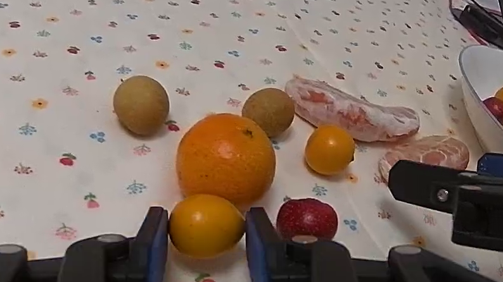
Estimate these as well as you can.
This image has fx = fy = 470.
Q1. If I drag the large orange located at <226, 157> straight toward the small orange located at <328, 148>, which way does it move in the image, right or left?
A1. Right

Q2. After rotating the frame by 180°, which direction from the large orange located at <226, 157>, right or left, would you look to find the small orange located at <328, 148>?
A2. Left

